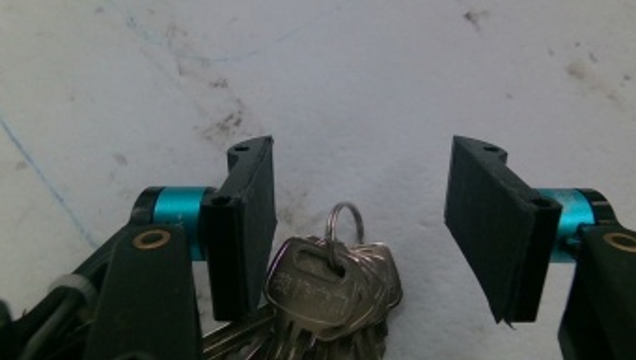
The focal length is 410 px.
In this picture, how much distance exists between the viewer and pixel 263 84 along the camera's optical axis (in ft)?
0.474

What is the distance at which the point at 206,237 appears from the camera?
7.5 centimetres

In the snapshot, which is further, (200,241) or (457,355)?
(457,355)

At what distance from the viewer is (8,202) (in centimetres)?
11.5

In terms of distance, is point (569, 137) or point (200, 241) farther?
point (569, 137)

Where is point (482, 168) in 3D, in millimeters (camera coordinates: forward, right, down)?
(87, 36, -2)

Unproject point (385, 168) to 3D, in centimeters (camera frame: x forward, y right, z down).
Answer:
(13.6, 2.3, -0.4)

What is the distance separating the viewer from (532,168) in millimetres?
144

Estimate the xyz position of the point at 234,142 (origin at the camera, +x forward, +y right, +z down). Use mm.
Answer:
(132, -27, -12)

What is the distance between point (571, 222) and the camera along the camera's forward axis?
75 millimetres

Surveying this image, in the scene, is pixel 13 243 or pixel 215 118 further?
pixel 215 118

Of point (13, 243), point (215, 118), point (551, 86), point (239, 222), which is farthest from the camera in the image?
point (551, 86)

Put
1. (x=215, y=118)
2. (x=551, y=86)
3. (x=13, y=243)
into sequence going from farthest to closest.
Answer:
(x=551, y=86), (x=215, y=118), (x=13, y=243)

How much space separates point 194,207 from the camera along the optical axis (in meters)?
0.077

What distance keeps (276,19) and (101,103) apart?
0.072m

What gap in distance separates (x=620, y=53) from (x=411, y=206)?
138 mm

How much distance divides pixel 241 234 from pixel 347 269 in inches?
1.96

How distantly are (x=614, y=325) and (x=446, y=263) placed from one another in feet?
0.223

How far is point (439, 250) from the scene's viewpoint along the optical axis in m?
0.125

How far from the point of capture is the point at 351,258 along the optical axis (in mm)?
118

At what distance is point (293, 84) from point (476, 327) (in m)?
0.099

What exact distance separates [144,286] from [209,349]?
0.139ft

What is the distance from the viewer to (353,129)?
0.463 feet
